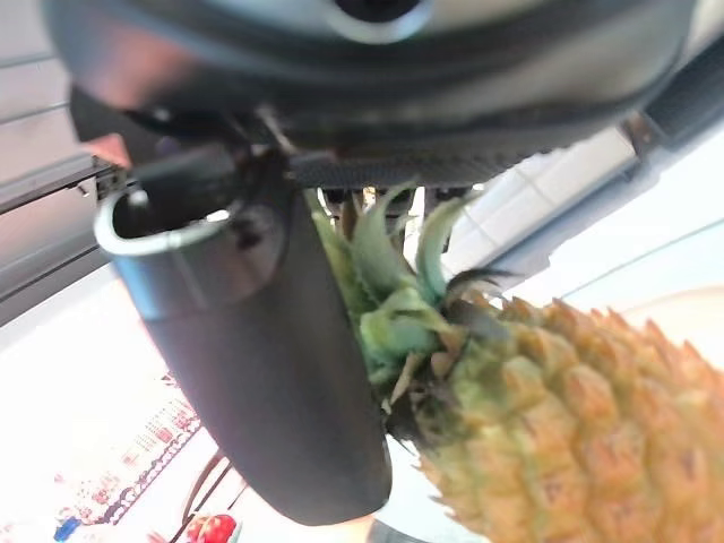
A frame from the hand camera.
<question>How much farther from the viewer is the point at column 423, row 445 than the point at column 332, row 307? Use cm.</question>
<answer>Approximately 2.3 cm.</answer>
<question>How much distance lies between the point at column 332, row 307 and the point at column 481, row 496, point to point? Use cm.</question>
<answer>Somewhere around 6.7 cm.</answer>
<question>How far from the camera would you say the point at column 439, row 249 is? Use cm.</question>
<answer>It's about 10.3 cm away.</answer>
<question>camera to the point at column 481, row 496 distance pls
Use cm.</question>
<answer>The depth is 9.1 cm.</answer>
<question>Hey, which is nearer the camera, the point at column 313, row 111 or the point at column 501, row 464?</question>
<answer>The point at column 313, row 111 is nearer.</answer>
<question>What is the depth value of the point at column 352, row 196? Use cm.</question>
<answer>Depth: 9.3 cm.</answer>
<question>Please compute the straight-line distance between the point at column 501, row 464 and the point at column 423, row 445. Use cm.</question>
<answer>My estimate is 2.1 cm.</answer>
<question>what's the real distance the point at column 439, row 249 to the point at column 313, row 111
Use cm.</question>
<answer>Around 6.3 cm.</answer>
